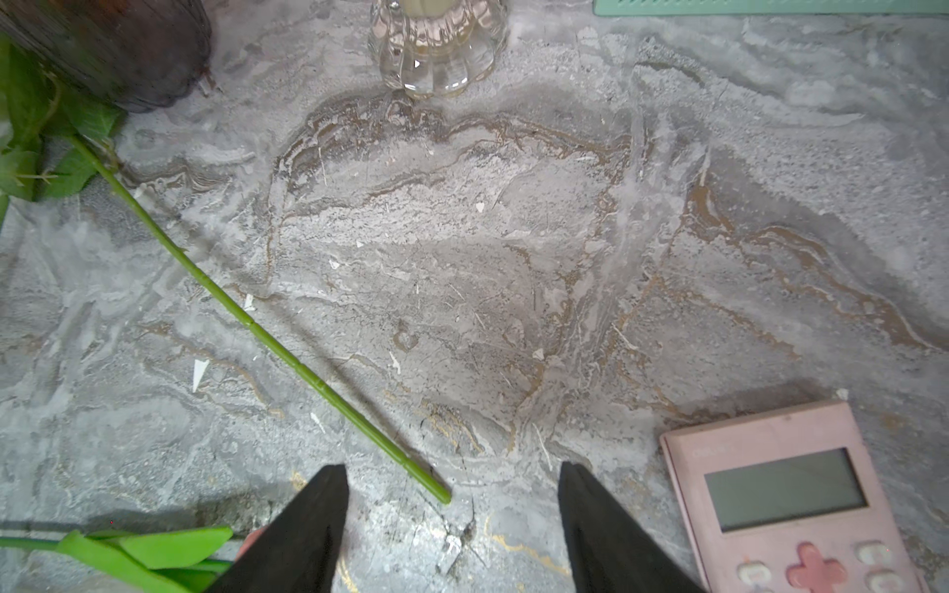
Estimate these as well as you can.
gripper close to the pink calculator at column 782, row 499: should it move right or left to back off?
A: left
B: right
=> A
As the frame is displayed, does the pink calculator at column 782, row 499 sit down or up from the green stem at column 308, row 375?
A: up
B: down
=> B
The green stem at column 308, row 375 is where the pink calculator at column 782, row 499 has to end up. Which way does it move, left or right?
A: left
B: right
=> A
